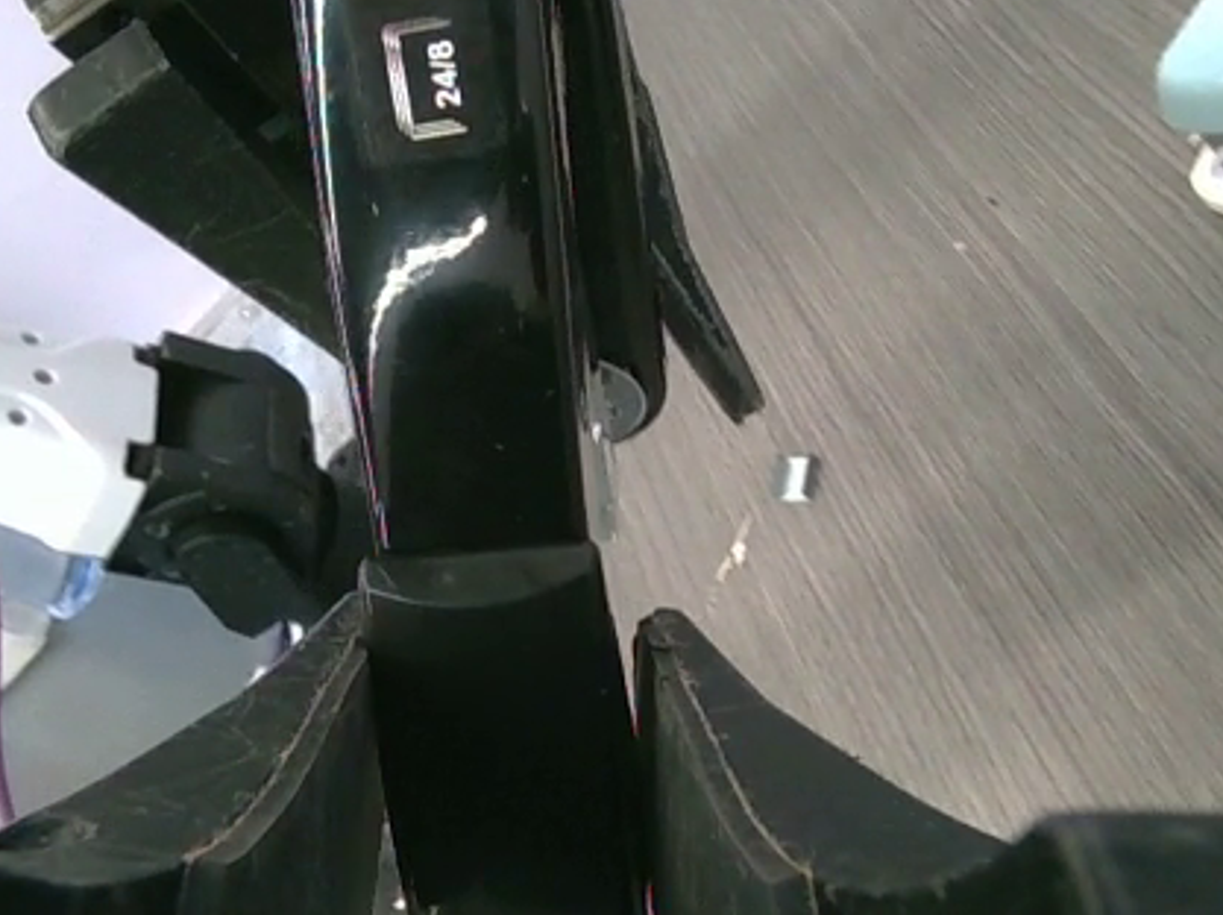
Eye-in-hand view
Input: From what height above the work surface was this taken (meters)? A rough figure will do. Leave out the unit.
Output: 0.31
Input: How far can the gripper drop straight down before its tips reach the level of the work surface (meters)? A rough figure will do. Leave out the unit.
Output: 0.21
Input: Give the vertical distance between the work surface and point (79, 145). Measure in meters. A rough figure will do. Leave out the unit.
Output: 0.27
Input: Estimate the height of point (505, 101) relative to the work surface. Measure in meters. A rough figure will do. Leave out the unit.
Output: 0.26
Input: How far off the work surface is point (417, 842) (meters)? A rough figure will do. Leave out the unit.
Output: 0.23
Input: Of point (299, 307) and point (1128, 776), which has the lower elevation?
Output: point (1128, 776)
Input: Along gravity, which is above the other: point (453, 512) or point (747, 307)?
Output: point (453, 512)
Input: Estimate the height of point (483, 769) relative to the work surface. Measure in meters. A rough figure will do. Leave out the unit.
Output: 0.23
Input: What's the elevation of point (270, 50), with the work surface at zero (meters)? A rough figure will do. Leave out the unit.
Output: 0.25
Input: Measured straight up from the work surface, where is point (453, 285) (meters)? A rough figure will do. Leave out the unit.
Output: 0.25
